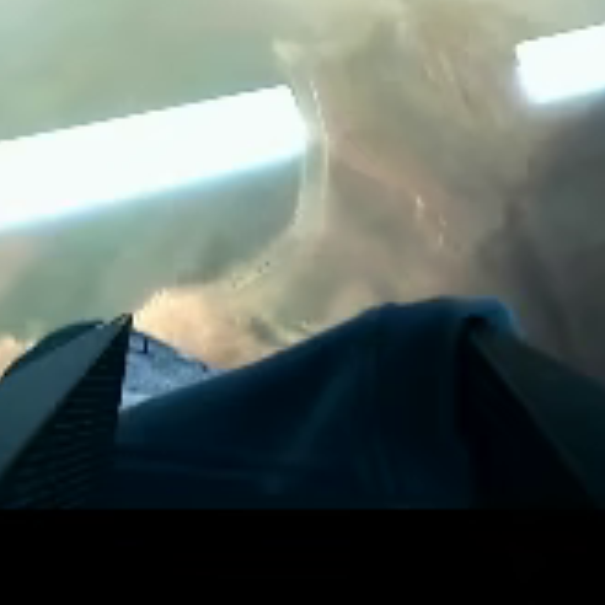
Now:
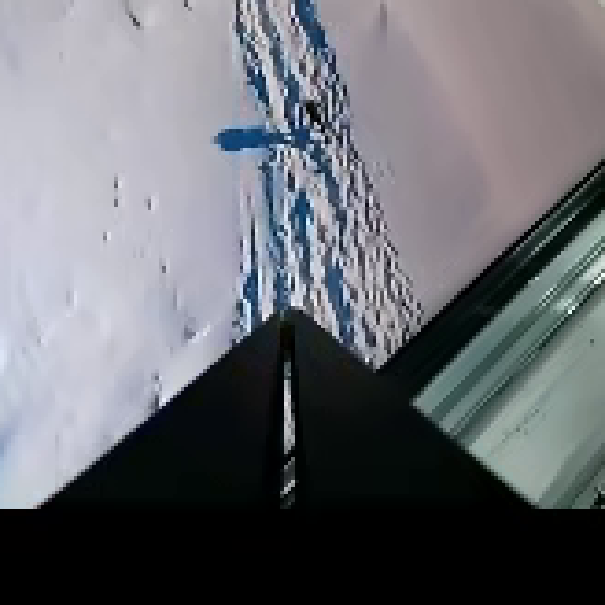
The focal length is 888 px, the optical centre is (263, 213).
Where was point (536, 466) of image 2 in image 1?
out of view
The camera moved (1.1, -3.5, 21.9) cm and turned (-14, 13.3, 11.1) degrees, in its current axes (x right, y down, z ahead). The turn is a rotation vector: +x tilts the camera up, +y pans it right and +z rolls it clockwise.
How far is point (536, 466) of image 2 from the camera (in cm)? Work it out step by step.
In image 1: out of view, so can't triangulate
Depth by eye ≈ 52.3 cm
